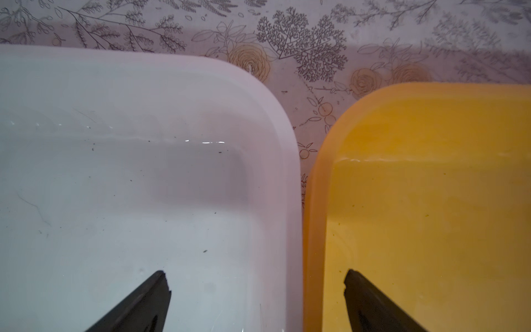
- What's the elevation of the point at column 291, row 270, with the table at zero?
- 2.7 inches
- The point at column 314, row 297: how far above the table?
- 2.7 inches
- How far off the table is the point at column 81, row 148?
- 0.0 inches
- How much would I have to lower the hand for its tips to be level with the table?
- 2.1 inches
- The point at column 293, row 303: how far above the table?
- 2.7 inches
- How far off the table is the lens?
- 6.0 inches
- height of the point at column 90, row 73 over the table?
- 2.1 inches
